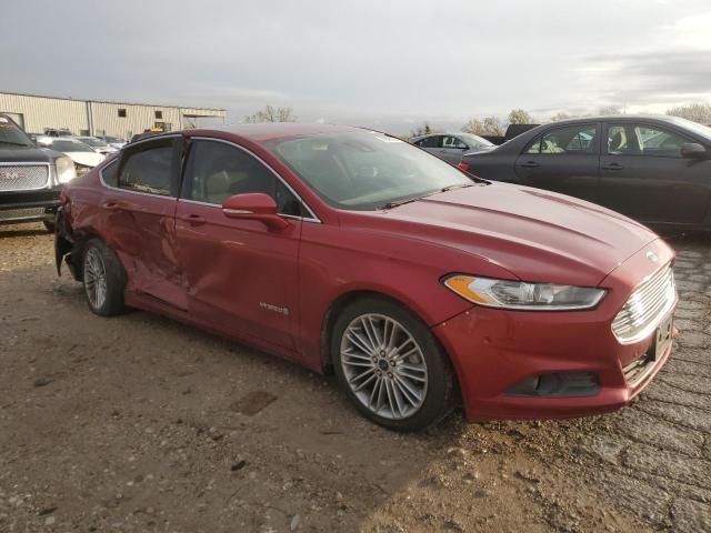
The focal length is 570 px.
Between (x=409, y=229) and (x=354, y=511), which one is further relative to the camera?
(x=409, y=229)

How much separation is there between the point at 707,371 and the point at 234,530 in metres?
2.81

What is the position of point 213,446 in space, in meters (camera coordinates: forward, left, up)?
(2.80, 0.69, -0.88)

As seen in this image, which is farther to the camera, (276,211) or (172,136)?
(172,136)

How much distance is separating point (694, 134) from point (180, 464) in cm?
604

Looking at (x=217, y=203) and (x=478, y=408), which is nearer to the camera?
(x=478, y=408)

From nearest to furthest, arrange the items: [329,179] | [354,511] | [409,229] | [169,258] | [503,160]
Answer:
[354,511]
[409,229]
[329,179]
[169,258]
[503,160]

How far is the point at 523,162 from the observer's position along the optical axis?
23.2 feet

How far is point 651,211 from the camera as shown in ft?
20.5

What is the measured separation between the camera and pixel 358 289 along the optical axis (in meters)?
2.80

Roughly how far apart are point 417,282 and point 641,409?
1446 mm

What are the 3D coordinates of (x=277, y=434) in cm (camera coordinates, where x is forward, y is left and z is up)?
(289, 39, -85)

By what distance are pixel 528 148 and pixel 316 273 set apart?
4962 millimetres

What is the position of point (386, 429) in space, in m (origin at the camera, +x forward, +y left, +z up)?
(2.88, -0.15, -0.82)

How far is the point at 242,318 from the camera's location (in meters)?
3.46

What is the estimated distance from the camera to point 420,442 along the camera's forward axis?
2.77 meters

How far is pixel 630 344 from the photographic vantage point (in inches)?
97.3

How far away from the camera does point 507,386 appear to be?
246cm

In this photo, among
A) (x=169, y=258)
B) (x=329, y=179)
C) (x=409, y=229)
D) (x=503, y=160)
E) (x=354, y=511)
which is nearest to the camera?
(x=354, y=511)

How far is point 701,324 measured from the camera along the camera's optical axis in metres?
4.09

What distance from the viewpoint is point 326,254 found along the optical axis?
2938 mm

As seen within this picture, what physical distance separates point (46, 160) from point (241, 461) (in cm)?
718

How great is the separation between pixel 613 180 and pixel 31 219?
749 centimetres
